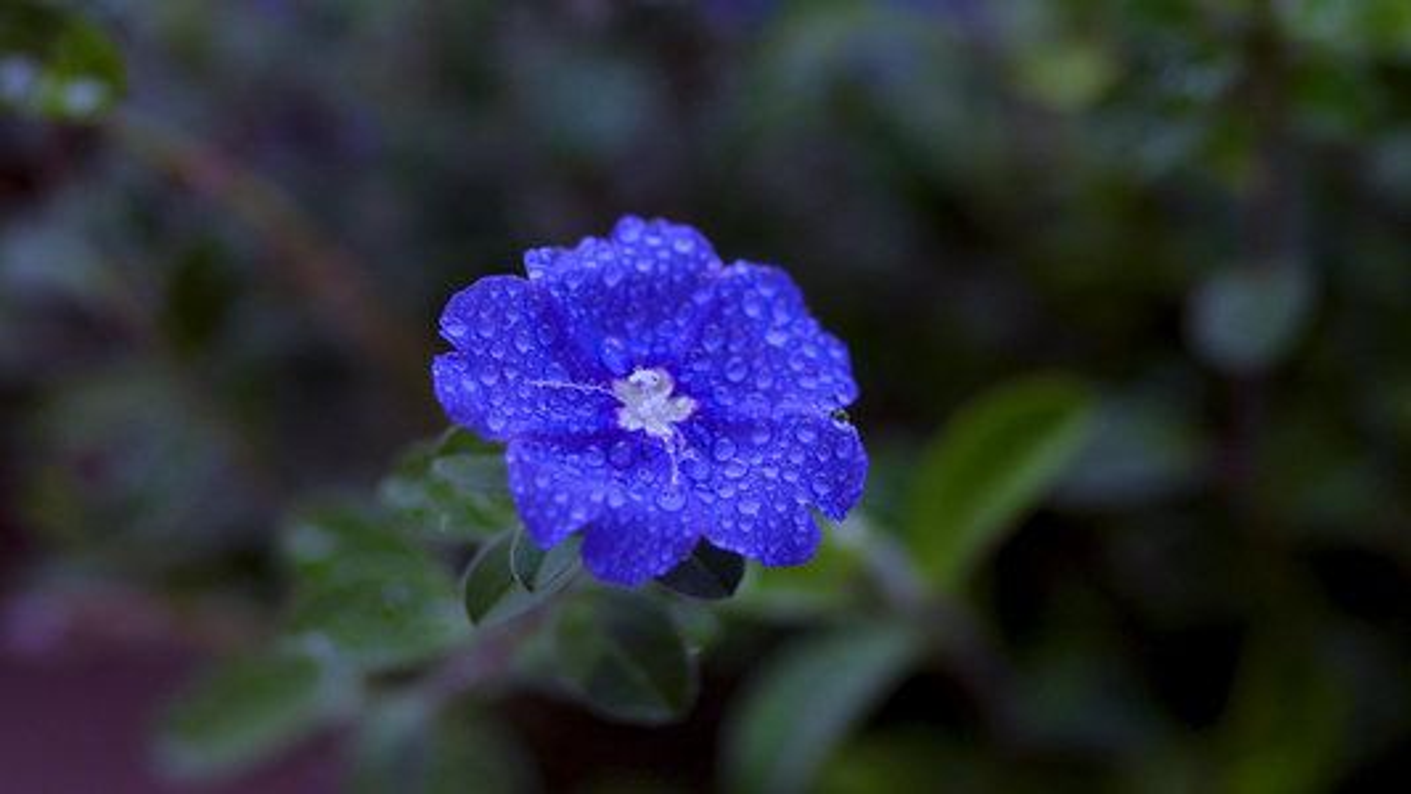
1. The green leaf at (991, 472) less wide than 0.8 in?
yep
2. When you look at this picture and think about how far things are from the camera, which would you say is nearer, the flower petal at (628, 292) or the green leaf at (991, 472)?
the flower petal
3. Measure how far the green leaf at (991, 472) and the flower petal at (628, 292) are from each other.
~5.2 cm
